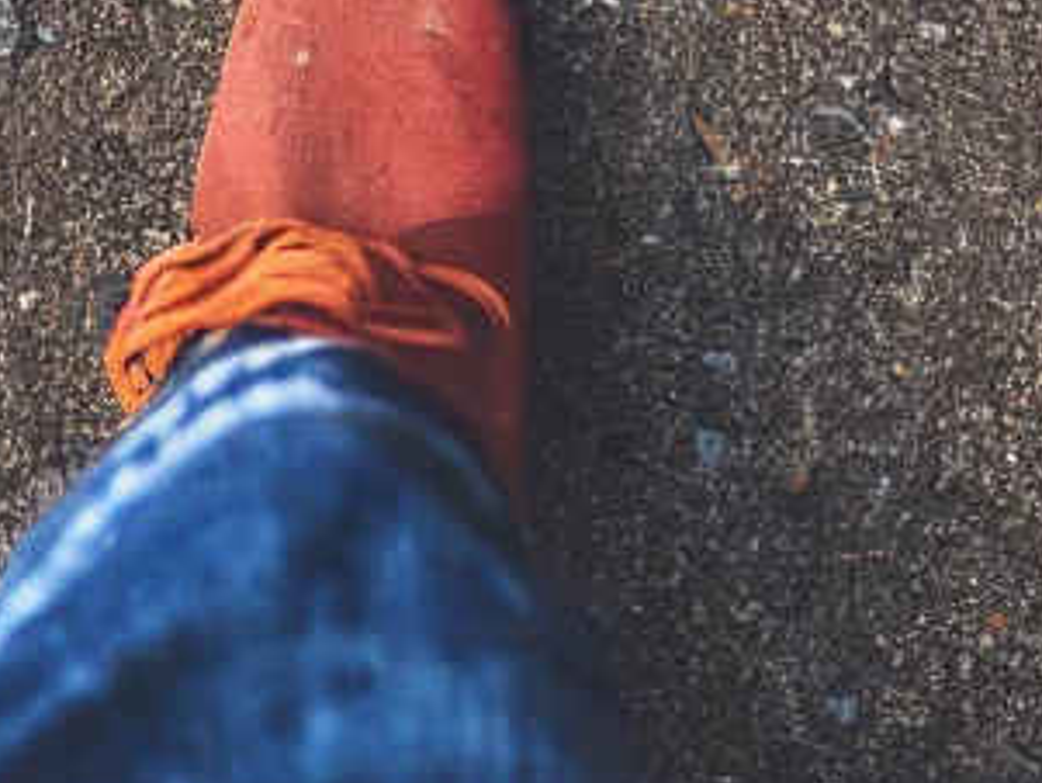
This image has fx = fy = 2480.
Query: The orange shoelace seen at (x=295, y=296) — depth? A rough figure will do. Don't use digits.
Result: thirty-one inches
